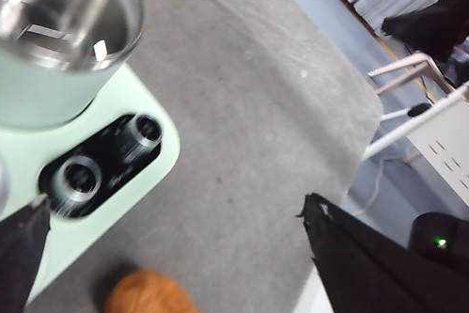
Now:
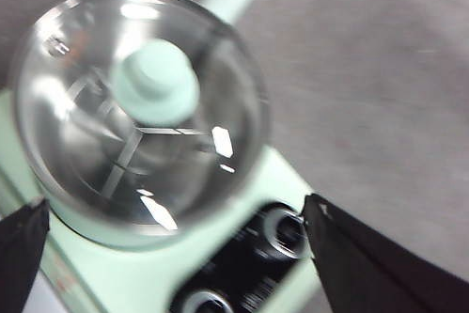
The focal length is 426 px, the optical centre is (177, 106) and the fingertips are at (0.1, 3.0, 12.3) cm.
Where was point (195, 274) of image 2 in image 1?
[65, 152]
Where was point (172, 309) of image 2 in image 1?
[45, 175]
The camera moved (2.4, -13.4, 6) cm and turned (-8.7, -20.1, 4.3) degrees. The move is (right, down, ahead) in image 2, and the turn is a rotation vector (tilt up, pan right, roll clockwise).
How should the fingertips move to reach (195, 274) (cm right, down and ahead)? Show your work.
Match in image 1: (65, 152)
Lens distortion: small
Without the rotation = (65, 152) rotated by (8.7, 20.1, -4.3) degrees = (219, 89)
Disparity in y = 89 - 274 = -185 px
Pixels from centre = 89 - 106 = -17 px
Depth = (focal length · move down - pixels from centre · move ahead) / disparity = (426 · (-13.4) - (-17) · 6) / (-185) = (-5708.4 - (-102)) / (-185) = -5606.4 / (-185) = 30.3 cm
Right of the camera = (x - centre x) · depth / focal length = (195 - 177) · 30.3 / 426 = 1.3 cm
Down from the camera = (y - centre y) · depth / focal length = (274 - 106) · 30.3 / 426 = 11.9 cm
Offset = (right, down, depth) - fingertips = (1.3, 11.9, 30.3) - (0.1, 3.0, 12.3) = (1.2, 8.9, 18.0) cm
If I closed now, would that point be between the fingertips? no
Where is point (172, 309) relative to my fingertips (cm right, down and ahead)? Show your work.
Match in image 1: (45, 175)
Lens distortion: small
Without the rotation = (45, 175) rotated by (8.7, 20.1, -4.3) degrees = (202, 111)
Disparity in y = 111 - 309 = -198 px
Pixels from centre = 111 - 106 = 5 px
Depth = (focal length · move down - pixels from centre · move ahead) / disparity = (426 · (-13.4) - 5 · 6) / (-198) = (-5708.4 - 30) / (-198) = -5738.4 / (-198) = 29.0 cm
Right of the camera = (x - centre x) · depth / focal length = (172 - 177) · 29.0 / 426 = -0.3 cm
Down from the camera = (y - centre y) · depth / focal length = (309 - 106) · 29.0 / 426 = 13.8 cm
Offset = (right, down, depth) - fingertips = (-0.3, 13.8, 29.0) - (0.1, 3.0, 12.3) = (-0.4, 10.8, 16.7) cm
If I closed now, would that point be between the fingertips? no
